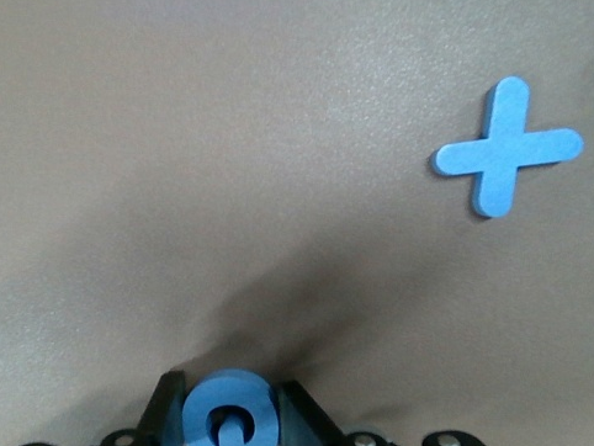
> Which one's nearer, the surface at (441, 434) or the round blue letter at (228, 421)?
The surface at (441, 434).
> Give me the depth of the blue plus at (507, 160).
13.3 centimetres.
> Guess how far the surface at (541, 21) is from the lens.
13.5 centimetres.
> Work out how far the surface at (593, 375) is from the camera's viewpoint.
14.3 centimetres.
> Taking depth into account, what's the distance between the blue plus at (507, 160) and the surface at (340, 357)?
7.4 centimetres.
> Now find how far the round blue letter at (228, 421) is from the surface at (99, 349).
4.8 centimetres.
